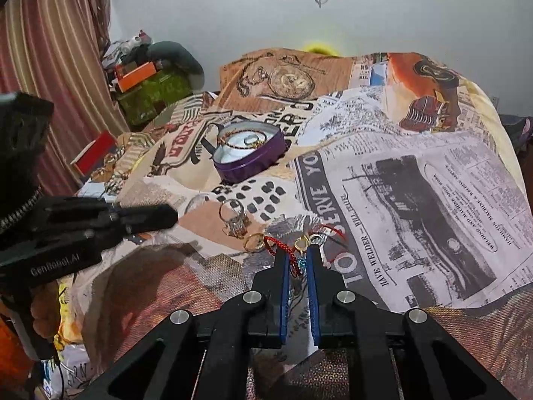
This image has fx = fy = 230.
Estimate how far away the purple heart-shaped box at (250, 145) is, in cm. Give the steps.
Real span ≈ 9.8 cm
Endpoints: (213, 163), (281, 131)
Span in the image = √((281 - 213)² + (163 - 131)²) = 75 px
Distance from the camera = focal length × real span / span in the image = 230 × 9.8 / 75 = 30.1 cm
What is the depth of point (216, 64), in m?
1.44
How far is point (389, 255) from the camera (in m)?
0.15
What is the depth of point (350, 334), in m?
0.06
